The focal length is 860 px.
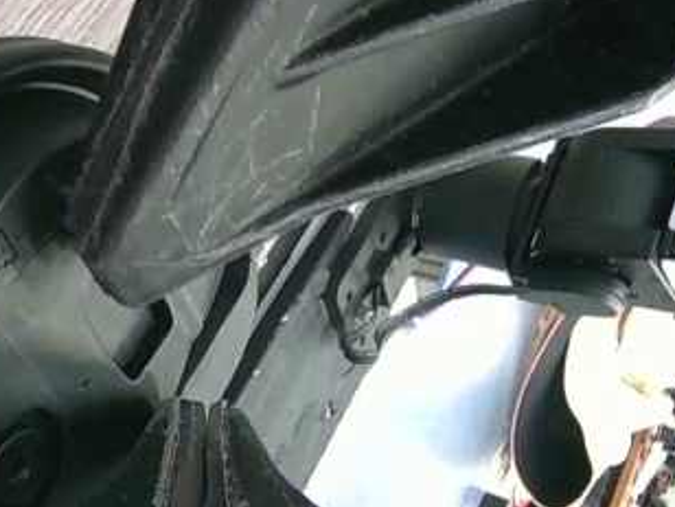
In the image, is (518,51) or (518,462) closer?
(518,51)

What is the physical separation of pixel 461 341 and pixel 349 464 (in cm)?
18.2

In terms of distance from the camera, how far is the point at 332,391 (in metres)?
0.462

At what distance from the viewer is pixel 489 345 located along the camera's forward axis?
745 millimetres

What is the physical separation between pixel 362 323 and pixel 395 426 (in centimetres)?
14.6

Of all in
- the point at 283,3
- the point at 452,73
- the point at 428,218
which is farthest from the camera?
the point at 428,218

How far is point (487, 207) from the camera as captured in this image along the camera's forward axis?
0.454m

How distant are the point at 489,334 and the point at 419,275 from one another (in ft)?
0.760

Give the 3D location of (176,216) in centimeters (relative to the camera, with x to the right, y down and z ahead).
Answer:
(-2.0, -0.5, 10.5)

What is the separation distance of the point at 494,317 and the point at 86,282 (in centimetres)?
63.8

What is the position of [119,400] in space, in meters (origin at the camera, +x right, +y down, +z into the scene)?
(-0.035, 0.023, 0.133)

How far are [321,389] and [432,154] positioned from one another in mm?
342

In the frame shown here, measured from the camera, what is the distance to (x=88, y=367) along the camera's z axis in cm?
12.5

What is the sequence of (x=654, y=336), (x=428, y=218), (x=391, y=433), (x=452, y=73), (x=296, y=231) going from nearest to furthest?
1. (x=452, y=73)
2. (x=296, y=231)
3. (x=428, y=218)
4. (x=391, y=433)
5. (x=654, y=336)

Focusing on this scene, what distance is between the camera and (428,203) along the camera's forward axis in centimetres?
47.0

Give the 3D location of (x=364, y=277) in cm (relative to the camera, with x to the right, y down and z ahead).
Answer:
(1.3, 1.3, 45.3)

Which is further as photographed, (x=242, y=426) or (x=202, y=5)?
(x=242, y=426)

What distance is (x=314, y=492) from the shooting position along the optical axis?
0.482m

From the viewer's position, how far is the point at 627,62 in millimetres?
120

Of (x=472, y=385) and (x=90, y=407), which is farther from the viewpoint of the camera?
(x=472, y=385)

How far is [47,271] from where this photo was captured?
113mm

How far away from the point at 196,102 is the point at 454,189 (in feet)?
1.235

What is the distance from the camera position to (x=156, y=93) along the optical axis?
0.097 meters
